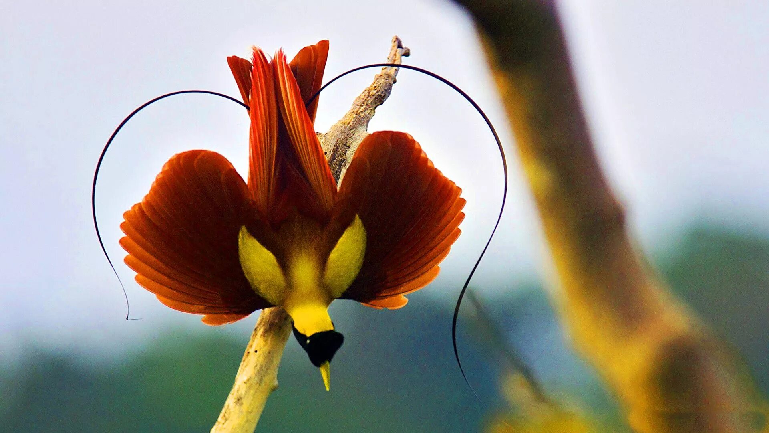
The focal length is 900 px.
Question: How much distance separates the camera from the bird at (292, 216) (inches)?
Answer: 36.0 inches from the camera.

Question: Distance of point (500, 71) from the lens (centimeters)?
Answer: Looks like 68.7 centimeters.

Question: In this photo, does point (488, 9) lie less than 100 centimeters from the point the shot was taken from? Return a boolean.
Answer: true

